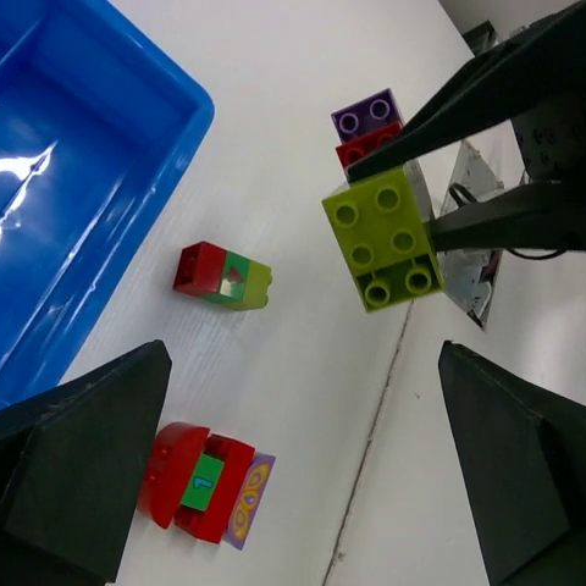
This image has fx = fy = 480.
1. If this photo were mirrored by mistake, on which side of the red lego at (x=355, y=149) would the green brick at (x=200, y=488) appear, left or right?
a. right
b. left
a
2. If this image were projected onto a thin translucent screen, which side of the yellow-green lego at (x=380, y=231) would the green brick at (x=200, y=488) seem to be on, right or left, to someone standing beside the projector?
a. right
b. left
b
